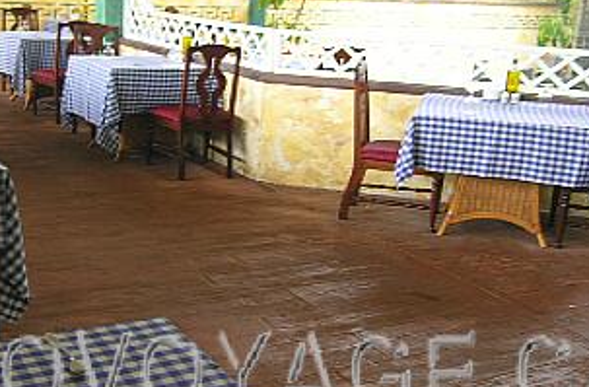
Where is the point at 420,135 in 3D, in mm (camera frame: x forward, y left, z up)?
(5313, -738, 345)

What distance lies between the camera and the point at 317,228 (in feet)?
17.9

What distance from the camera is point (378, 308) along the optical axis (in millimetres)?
4236

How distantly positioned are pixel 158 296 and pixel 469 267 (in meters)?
1.76

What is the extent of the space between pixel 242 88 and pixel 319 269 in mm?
2331

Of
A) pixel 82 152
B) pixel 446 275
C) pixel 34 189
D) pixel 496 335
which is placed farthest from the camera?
pixel 82 152

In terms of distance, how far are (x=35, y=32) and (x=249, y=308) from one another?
6937 mm

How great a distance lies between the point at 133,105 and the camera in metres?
6.62

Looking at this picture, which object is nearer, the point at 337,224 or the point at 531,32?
the point at 337,224

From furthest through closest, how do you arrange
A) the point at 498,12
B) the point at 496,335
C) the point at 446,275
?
1. the point at 498,12
2. the point at 446,275
3. the point at 496,335

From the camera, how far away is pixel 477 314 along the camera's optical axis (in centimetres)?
428

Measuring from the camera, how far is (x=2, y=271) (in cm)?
319

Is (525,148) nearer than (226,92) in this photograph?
Yes

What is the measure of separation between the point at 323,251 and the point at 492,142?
3.89ft

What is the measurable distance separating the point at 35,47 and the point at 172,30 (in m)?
1.51

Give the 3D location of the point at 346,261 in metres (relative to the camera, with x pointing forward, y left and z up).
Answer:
(4.88, -0.28, -0.37)

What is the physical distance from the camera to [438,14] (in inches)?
569

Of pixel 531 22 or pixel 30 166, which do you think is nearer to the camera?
pixel 30 166

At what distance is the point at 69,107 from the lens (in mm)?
7344

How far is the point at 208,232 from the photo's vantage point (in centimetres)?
523

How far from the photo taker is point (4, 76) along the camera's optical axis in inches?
370

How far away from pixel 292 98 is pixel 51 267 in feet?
8.05

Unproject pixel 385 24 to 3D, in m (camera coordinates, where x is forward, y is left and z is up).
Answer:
(14.10, -1.43, 2.66)
